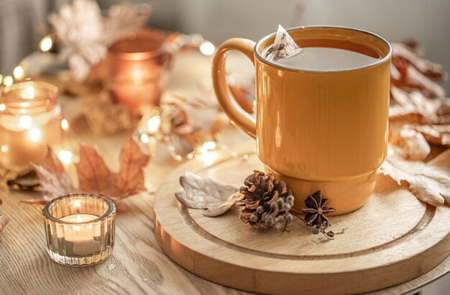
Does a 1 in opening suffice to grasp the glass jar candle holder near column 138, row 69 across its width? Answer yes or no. No.
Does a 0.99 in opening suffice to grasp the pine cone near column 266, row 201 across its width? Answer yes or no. No.
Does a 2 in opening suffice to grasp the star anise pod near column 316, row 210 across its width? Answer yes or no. Yes.
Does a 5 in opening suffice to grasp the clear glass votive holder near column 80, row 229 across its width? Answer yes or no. Yes.
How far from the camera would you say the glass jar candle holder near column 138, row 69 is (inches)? 38.0 in.
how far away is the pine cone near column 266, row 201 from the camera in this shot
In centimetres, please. 70.8 cm.
